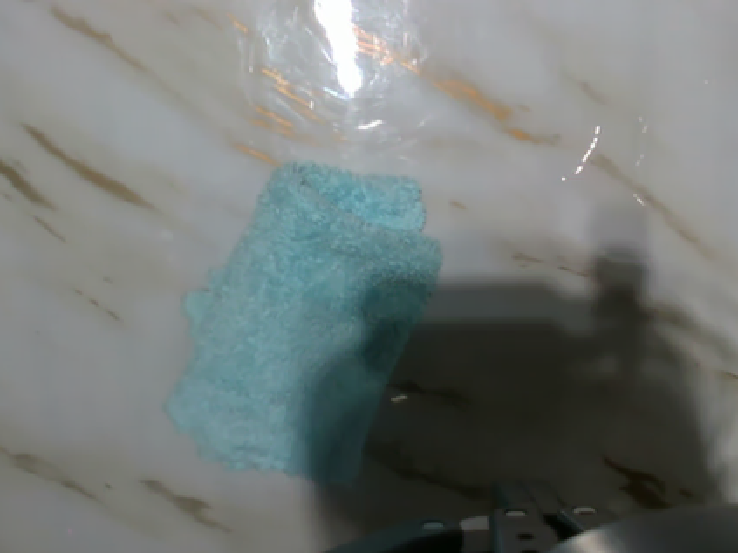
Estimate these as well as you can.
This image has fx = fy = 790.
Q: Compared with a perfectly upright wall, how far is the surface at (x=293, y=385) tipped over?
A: 71 degrees
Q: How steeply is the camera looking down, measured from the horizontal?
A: 81 degrees
